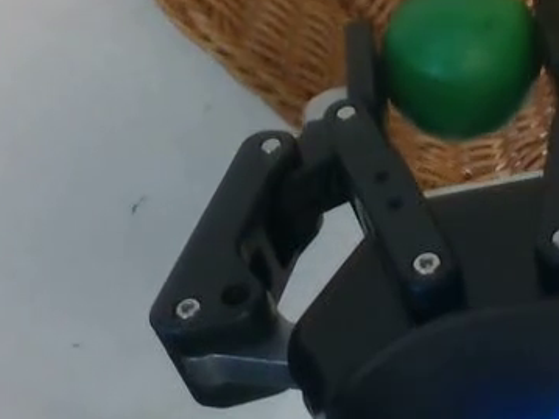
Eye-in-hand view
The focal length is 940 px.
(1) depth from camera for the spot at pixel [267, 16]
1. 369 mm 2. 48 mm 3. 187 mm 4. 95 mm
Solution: 1
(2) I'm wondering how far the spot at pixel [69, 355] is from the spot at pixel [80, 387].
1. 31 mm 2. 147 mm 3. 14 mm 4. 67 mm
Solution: 1
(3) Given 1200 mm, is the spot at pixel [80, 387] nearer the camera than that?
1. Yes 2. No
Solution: 1
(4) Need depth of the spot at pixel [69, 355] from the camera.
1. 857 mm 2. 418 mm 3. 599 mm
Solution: 3
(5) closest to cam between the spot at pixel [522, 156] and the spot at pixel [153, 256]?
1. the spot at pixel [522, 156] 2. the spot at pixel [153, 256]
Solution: 1
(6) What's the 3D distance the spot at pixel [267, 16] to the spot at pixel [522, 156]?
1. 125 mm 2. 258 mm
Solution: 1
